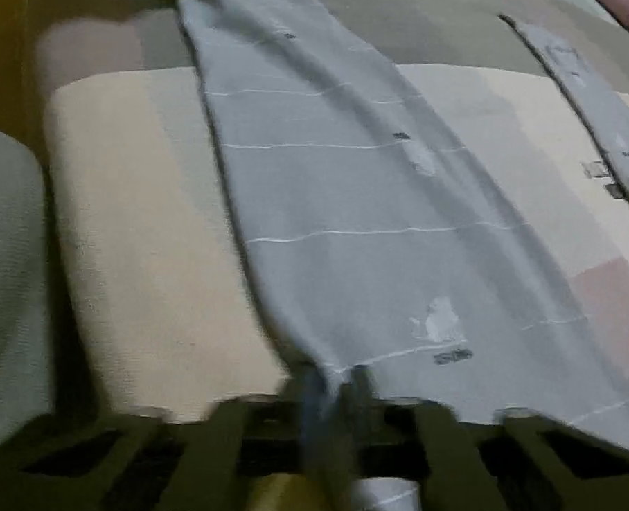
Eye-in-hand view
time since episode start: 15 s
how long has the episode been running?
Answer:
It's been running for 15 s.
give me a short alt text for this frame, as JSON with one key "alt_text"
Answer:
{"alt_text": "Grey fabric with thin white lines lying on a pale patchwork-coloured surface, with a dark gripper at the bottom of the view"}
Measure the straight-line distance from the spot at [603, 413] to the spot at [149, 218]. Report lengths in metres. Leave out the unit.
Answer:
0.209
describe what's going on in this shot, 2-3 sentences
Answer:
A long piece of grey cloth with thin white lines and small printed patches is spread over a soft surface in cream, grey and pink blocks. The dark gripper is at the bottom of the frame, with the cloth bunched up between its jaws. Part of another grey item is visible at the upper right.
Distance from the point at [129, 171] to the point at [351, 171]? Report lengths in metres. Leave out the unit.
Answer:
0.099
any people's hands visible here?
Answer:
No, there are no human hands in view.
